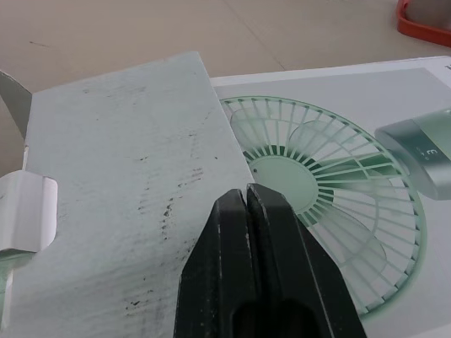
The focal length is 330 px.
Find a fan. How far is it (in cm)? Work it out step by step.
Position in the image: (346, 187)
Edge pixels: (269, 97), (410, 279)
Span in pixels = sqrt((410 - 269)**2 + (279 - 97)**2) = 230 px
True span ~ 9.9 cm
Depth = focal length * true span / span in pixels = 330 * 9.9 / 230 = 14.2 cm
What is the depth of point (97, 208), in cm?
11.0
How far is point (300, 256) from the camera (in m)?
0.065
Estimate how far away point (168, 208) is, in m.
0.108
